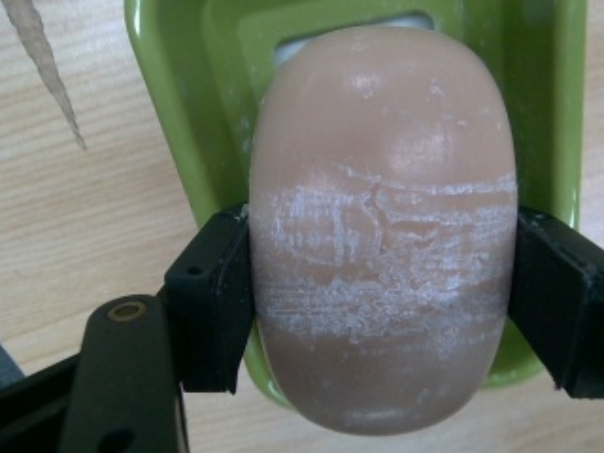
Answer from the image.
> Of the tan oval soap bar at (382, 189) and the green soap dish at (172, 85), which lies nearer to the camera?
the tan oval soap bar
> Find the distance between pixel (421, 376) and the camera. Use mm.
75 millimeters
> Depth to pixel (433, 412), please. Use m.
0.078 meters
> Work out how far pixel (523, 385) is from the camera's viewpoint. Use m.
0.158 meters
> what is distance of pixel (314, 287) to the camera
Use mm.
72 millimeters
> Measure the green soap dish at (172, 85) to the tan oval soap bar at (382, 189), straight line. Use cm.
5.5 centimeters
